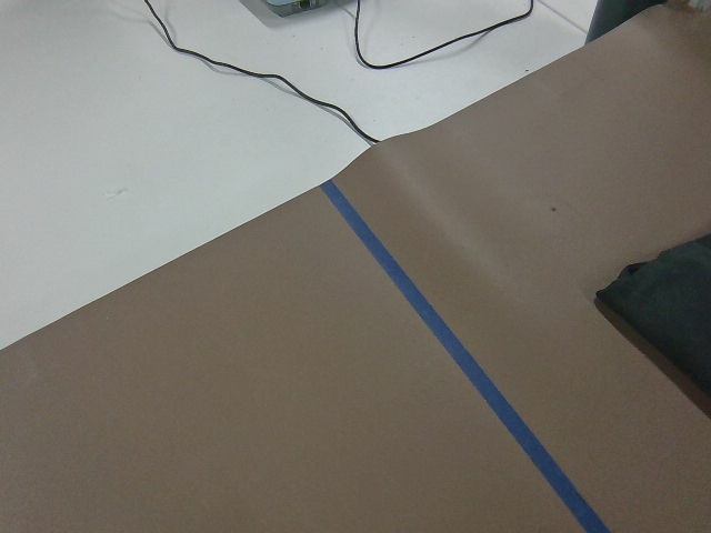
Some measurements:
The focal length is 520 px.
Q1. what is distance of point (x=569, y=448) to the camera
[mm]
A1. About 284 mm.

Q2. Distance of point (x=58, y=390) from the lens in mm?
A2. About 326 mm.

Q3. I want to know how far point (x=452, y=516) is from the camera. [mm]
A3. About 272 mm.

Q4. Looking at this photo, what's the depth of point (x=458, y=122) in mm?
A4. About 413 mm.

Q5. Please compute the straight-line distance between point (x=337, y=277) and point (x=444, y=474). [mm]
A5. About 141 mm.

